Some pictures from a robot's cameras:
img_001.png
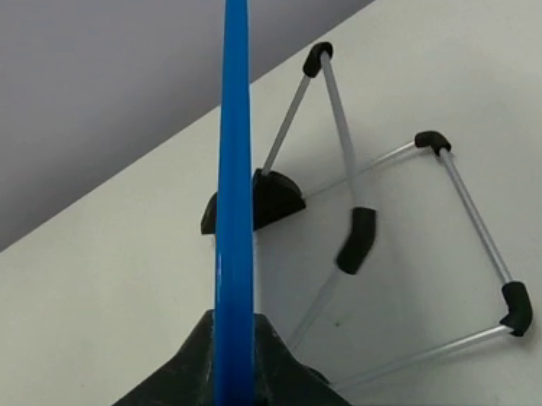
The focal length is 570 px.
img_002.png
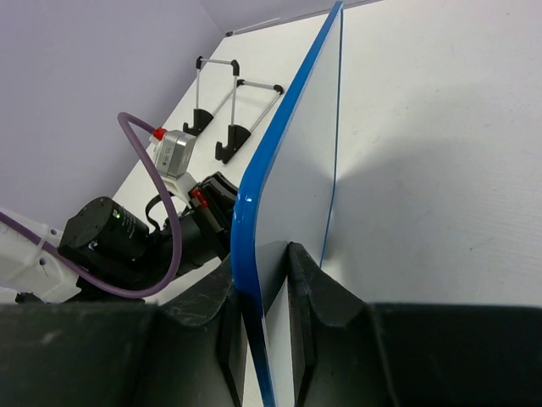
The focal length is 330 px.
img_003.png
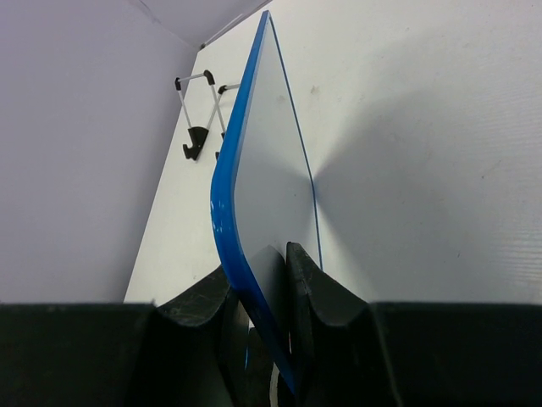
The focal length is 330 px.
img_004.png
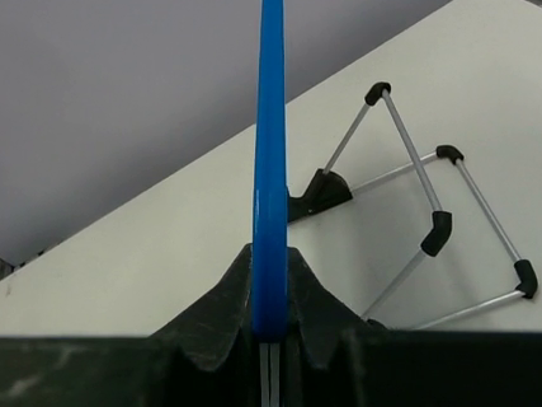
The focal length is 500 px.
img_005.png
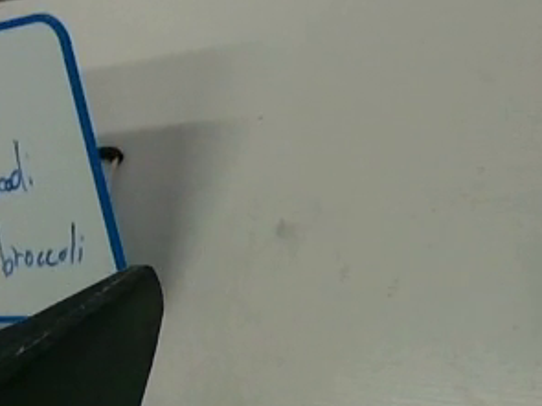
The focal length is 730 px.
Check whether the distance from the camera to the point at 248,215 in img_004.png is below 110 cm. yes
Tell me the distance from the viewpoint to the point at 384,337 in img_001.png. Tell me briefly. Maybe 30.3 cm.
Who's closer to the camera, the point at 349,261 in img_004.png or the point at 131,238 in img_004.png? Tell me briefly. That's the point at 349,261 in img_004.png.
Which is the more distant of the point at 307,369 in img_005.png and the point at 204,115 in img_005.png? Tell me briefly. The point at 204,115 in img_005.png sits farther back.
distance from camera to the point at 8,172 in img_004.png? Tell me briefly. The point at 8,172 in img_004.png sits about 60.4 cm away.
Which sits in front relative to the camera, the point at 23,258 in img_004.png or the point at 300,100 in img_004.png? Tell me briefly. The point at 300,100 in img_004.png is nearer.
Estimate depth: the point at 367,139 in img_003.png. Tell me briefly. Somewhere near 38.3 cm.
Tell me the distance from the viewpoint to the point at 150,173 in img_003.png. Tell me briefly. The point at 150,173 in img_003.png sits about 87.1 cm away.
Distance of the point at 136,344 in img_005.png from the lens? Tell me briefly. Roughly 14.2 cm from the viewpoint.
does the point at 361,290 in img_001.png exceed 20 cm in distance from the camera yes
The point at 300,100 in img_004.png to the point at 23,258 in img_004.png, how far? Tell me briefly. roughly 43.5 cm
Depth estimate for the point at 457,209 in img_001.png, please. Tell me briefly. Estimated at 34.0 cm.
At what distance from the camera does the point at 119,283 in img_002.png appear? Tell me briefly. It's about 33.8 cm away.
